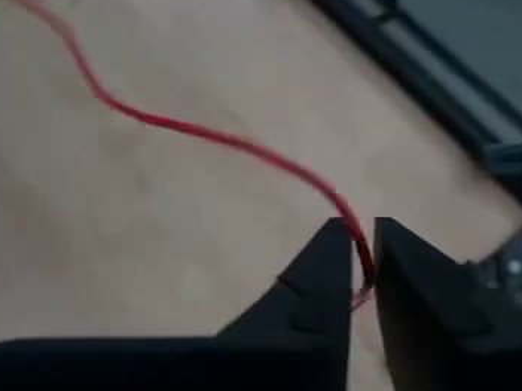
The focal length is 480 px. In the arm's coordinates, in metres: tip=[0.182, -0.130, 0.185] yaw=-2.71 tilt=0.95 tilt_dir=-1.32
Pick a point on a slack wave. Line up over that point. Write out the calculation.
Slack wave: pixel (153, 119)
Where the gripper would land: (247, 368)
Error right in the picture ≈ -0.076 m
Error up in the picture ≈ 0.151 m
Picture right, in the arm's axes = (cos(yaw), sin(yaw)) = (cos(-2.71), sin(-2.71)) = (-0.908, -0.418)
Picture up, in the arm's axes = (-sin(yaw), cos(yaw)) = (0.418, -0.908)
Move = error right · picture right + error up · picture up = -0.076 · (-0.908, -0.418) + 0.151 · (0.418, -0.908) = (0.132, -0.105) m
Goal = tip + move = (0.182, -0.130) + (0.132, -0.105) = (0.314, -0.235) m
Length of the move = √(0.132² + (-0.105)²) = 0.169 m
Lined up before moving (within 0.02 m)? 0.169 ≥ 0.02, so no
